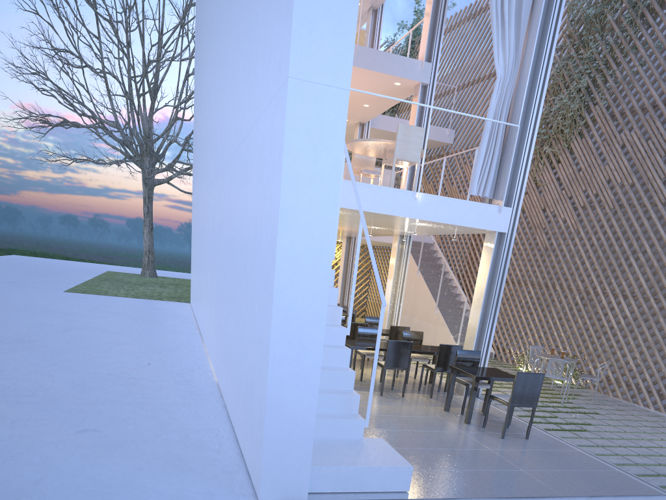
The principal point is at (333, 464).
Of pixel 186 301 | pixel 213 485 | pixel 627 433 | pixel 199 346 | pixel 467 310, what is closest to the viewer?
pixel 213 485

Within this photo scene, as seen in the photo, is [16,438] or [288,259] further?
[16,438]

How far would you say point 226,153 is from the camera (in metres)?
3.32

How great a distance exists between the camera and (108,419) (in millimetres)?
2803

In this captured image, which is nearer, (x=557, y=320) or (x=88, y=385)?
(x=88, y=385)

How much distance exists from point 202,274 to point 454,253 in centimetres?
356

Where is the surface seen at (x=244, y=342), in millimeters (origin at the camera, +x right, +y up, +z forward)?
(-406, 564, 2463)

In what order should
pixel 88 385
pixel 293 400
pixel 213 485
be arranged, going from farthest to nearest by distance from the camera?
pixel 88 385
pixel 213 485
pixel 293 400

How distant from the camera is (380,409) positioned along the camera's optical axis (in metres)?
3.61

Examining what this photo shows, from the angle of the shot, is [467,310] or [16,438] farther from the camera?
[467,310]

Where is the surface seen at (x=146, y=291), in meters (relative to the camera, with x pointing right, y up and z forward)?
(-3.44, 3.18, 9.84)

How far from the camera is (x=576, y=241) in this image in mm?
5399

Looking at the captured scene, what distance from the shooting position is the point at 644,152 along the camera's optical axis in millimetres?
4706

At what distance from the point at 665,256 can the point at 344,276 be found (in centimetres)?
400

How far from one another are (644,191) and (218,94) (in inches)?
147

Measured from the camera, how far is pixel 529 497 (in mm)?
2447

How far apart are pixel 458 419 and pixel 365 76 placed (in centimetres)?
373

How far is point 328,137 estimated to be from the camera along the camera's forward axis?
166 centimetres

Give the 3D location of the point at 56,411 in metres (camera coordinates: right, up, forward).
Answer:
(-1.46, 0.28, 2.83)

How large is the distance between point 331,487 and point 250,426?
45cm

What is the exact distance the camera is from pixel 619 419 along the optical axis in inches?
164

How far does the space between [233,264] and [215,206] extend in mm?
1500

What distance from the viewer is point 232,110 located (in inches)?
117
